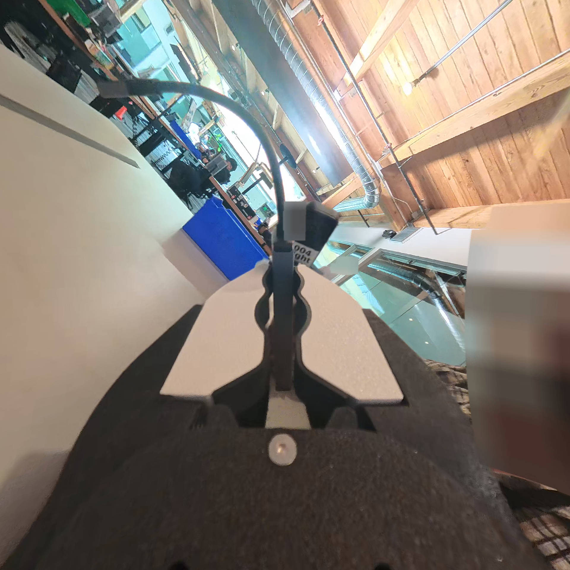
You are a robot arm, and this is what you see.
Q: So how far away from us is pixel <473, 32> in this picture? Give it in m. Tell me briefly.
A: I'd say 2.03 meters.
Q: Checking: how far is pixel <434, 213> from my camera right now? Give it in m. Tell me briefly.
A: 4.05 meters or so.
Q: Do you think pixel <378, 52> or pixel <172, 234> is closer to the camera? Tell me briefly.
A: It looks like pixel <172, 234> is nearer.
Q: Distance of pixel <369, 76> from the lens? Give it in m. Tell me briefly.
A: Its depth is about 3.41 meters.
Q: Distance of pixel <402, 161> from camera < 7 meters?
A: yes
